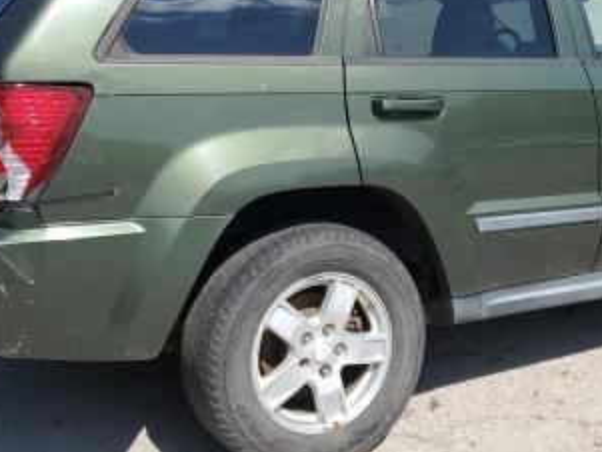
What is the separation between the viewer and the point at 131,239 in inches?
116

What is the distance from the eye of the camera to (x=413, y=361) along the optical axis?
3.38 metres

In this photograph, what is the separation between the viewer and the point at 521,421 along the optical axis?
3594 millimetres

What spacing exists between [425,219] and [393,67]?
516 millimetres

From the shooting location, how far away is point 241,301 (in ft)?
10.1

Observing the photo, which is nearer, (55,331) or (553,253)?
(55,331)

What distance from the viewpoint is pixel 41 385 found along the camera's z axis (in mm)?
4090

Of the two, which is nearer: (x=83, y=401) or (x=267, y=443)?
(x=267, y=443)

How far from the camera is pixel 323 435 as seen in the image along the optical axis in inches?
128

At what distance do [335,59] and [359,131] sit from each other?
25 centimetres

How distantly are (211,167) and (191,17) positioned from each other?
48 cm

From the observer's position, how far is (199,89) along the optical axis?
117 inches

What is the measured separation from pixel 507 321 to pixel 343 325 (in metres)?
1.63

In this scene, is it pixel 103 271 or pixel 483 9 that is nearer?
pixel 103 271

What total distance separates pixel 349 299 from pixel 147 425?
945 mm

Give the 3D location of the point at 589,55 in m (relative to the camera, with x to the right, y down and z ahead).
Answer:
(1.09, -0.65, 3.68)

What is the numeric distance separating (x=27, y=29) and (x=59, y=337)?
2.93 feet

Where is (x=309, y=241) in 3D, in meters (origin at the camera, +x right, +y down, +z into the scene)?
(0.03, 0.05, 3.16)

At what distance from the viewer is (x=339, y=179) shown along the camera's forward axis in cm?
312

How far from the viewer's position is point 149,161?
2.93 metres

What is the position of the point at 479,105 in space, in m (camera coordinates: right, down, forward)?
(0.61, -0.42, 3.38)
